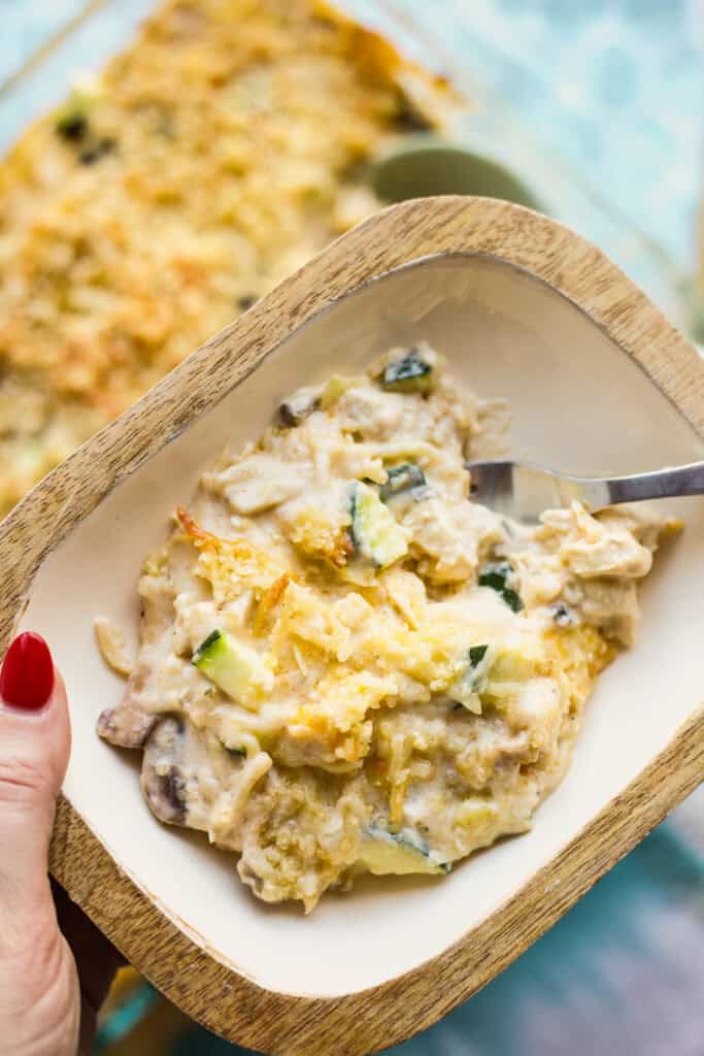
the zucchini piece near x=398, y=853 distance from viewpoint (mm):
456
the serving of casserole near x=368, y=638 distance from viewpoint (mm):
453
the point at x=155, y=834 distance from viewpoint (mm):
462
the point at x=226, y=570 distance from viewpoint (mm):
454
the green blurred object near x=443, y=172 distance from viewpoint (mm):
639
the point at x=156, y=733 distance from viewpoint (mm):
459
